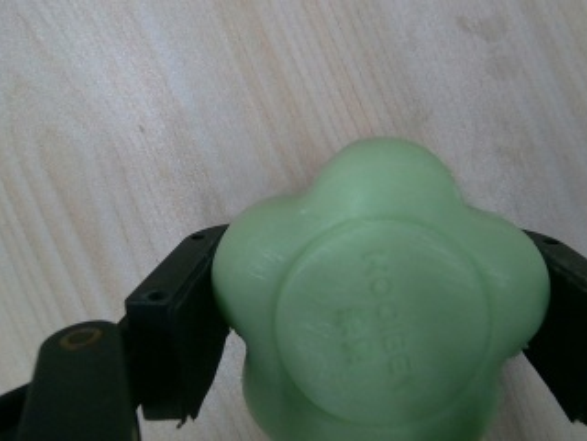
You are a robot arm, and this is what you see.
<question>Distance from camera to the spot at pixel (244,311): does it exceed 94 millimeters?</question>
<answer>no</answer>
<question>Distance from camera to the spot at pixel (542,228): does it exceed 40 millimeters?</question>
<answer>yes</answer>
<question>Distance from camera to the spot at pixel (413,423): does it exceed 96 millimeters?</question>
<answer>no</answer>
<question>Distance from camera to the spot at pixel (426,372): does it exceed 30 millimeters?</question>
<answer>yes</answer>
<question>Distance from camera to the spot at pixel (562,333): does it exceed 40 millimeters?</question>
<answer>yes</answer>
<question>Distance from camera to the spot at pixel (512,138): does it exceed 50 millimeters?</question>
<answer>yes</answer>
